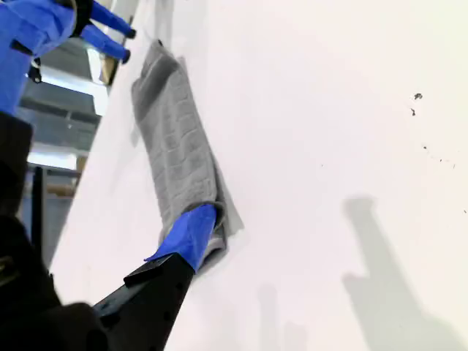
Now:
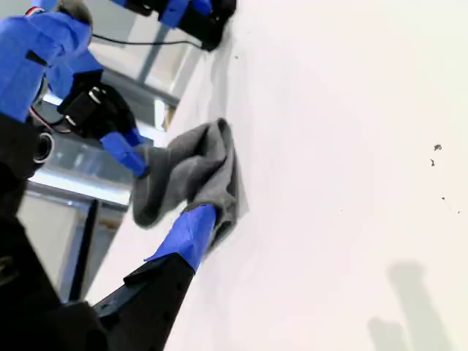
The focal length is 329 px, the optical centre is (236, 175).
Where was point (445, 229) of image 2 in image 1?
[428, 178]
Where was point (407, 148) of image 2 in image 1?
[387, 99]
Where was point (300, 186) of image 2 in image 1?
[278, 143]
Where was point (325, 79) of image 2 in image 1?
[296, 27]
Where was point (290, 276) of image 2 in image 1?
[275, 233]
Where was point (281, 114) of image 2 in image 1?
[251, 68]
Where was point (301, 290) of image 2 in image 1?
[287, 246]
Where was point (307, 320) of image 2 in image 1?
[296, 273]
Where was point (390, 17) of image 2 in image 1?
out of view
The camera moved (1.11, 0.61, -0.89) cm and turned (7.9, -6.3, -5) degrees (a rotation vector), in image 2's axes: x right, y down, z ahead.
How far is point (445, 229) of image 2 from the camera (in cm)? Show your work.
Match in image 1: (428, 178)
Lens distortion: small
Without the rotation = (428, 178) rotated by (-7.9, 6.3, 5) degrees = (480, 246)
Parallax in x = 480 - 445 = 35 px
Pixels from centre = 480 - 236 = 244 px
Depth = (focal length · move right - pixels from centre · move ahead) / parallax = (329 · 1.11 - 244 · (-0.89)) / 35 = (365.19 - (-217.16)) / 35 = 582.35 / 35 = 16.6 cm
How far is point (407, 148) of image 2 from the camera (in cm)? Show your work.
Match in image 1: (387, 99)
Lens distortion: small
Without the rotation = (387, 99) rotated by (-7.9, 6.3, 5) degrees = (434, 158)
Parallax in x = 434 - 407 = 27 px
Pixels from centre = 434 - 236 = 198 px
Depth = (focal length · move right - pixels from centre · move ahead) / parallax = (329 · 1.11 - 198 · (-0.89)) / 27 = (365.19 - (-176.22)) / 27 = 541.41 / 27 = 20.1 cm
